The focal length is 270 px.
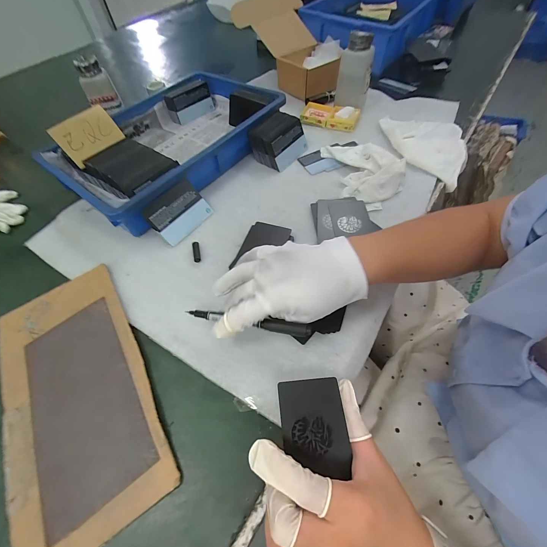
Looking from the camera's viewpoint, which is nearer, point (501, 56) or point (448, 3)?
point (448, 3)

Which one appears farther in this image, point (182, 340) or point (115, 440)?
point (182, 340)

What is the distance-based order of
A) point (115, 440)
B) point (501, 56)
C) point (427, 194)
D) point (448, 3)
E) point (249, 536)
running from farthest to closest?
point (501, 56), point (448, 3), point (427, 194), point (115, 440), point (249, 536)

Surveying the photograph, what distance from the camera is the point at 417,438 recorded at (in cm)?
30.6

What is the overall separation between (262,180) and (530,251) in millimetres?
354

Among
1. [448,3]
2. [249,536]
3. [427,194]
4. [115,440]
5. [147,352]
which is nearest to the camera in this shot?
[249,536]

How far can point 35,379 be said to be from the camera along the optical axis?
0.28 metres

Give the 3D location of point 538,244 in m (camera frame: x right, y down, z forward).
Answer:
(0.230, -0.025, 0.238)

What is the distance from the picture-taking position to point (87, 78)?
0.47 m

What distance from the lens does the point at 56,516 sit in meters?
0.22

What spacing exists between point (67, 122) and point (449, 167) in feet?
1.97

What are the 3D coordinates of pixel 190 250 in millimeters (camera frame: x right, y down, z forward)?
(-117, -32, 374)

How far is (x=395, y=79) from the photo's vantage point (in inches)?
24.77

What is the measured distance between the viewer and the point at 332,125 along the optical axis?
523 millimetres

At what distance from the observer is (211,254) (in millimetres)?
371

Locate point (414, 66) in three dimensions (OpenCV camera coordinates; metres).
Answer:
(0.313, -0.462, 0.600)

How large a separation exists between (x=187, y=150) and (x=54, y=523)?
0.52 meters

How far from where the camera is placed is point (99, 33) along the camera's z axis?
1.21 metres

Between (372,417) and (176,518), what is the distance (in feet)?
0.80

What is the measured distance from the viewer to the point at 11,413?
269 millimetres

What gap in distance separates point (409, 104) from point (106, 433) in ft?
2.46

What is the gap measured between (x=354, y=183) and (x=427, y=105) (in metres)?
0.32

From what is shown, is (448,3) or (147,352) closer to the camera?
(147,352)
